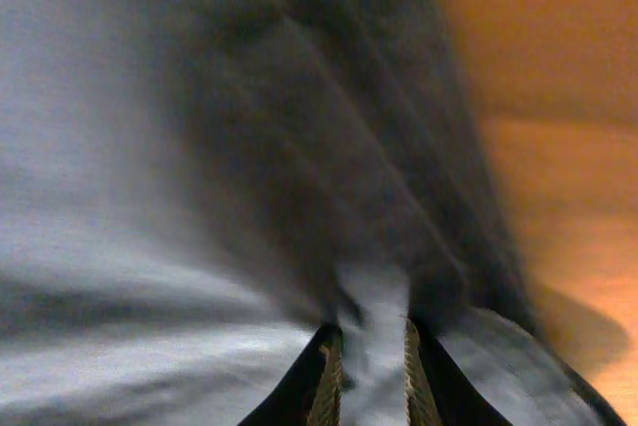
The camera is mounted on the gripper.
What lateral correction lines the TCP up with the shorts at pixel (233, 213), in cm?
3.0 left
